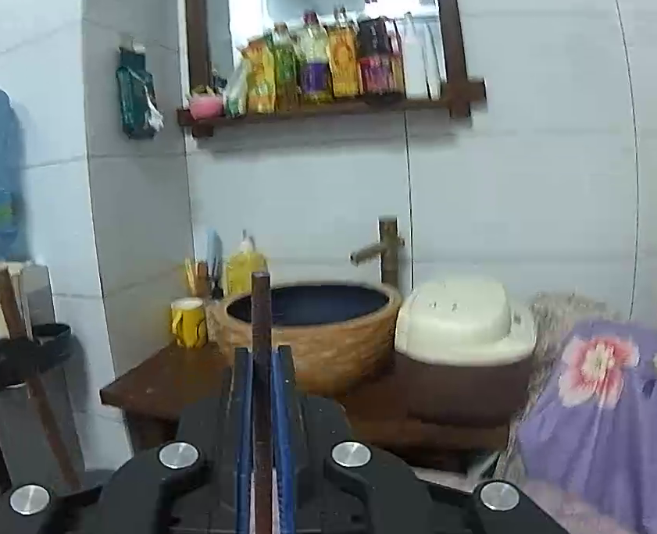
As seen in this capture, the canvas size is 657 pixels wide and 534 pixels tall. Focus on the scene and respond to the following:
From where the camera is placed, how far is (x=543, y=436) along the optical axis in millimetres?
677

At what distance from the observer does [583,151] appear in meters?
1.016

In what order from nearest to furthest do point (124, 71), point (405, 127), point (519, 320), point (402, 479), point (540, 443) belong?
point (402, 479)
point (540, 443)
point (519, 320)
point (124, 71)
point (405, 127)

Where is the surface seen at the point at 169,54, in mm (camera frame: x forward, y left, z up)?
(1129, 409, 562)

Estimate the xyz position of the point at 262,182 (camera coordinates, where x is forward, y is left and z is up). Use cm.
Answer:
(120.8, 16.8, 21.6)

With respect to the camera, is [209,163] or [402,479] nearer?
[402,479]

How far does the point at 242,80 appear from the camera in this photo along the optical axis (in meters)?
1.071

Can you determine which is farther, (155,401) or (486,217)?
(486,217)

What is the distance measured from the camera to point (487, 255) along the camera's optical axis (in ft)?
3.676

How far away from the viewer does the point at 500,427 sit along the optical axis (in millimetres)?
713

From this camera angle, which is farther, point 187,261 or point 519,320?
point 187,261

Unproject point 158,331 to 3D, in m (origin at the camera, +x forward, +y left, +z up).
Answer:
(1.116, 0.409, -0.161)

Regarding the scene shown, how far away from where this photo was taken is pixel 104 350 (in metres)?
0.945

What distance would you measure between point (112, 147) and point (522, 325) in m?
0.882

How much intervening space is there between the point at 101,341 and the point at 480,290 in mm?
769

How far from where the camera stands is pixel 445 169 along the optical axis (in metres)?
1.100

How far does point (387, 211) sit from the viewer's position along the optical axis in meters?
1.153

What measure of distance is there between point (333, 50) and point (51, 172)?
0.687 metres

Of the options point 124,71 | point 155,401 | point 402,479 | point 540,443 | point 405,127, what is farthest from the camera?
point 405,127

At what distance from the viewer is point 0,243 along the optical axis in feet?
2.772

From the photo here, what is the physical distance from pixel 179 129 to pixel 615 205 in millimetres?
1138

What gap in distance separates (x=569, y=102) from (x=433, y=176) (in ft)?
1.278

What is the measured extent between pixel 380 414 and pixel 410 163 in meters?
0.601
